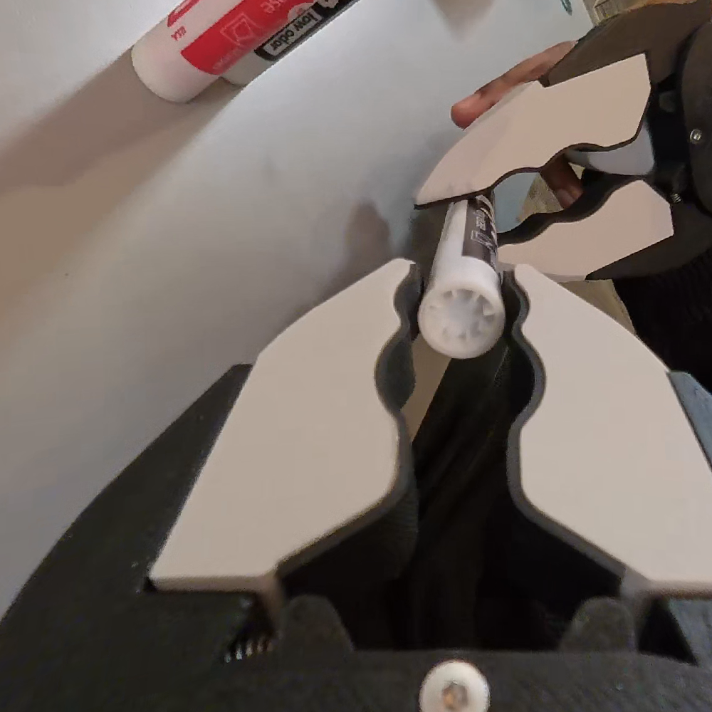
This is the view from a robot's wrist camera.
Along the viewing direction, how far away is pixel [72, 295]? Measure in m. 0.141 metres
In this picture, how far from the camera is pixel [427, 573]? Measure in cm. 31.6 centimetres
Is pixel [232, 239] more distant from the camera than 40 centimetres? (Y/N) N
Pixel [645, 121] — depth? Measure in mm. 197 millimetres
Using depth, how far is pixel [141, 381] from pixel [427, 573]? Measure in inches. 8.7 inches
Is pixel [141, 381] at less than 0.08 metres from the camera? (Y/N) N
